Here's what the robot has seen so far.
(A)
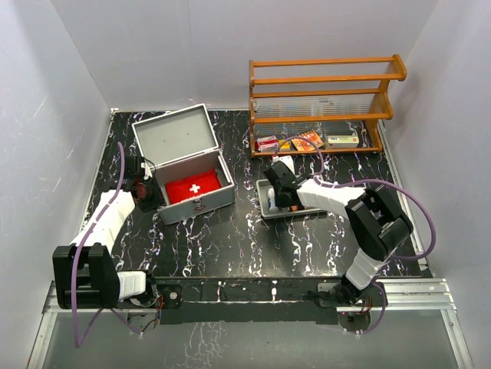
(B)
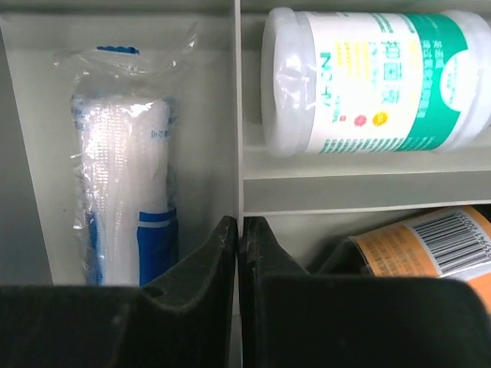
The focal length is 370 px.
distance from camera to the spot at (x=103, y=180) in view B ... 11.9 cm
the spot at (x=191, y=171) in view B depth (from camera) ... 14.8 cm
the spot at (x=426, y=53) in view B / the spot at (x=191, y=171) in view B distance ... 9.3 cm
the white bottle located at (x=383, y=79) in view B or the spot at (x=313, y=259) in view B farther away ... the spot at (x=313, y=259) in view B
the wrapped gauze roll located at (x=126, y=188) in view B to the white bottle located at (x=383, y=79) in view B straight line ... 8.6 cm
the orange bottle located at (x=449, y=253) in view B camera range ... 13.6 cm
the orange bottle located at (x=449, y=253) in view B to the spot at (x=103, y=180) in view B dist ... 12.6 cm
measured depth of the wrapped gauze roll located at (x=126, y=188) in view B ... 12.1 cm
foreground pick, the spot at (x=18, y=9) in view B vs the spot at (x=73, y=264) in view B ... the spot at (x=18, y=9) in view B
